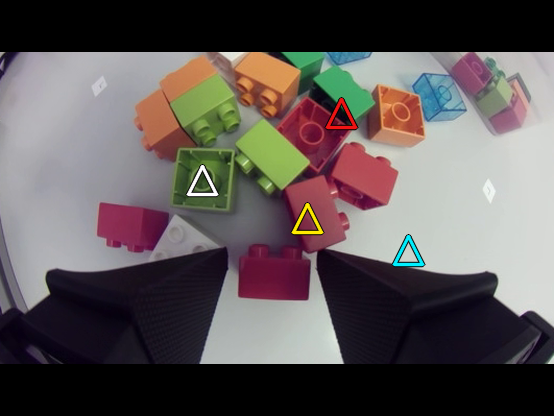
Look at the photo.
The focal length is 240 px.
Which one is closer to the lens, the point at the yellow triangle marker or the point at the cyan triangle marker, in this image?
point at the yellow triangle marker

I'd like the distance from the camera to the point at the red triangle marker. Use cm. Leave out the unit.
12.0

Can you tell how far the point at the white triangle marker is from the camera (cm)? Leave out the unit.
12.4

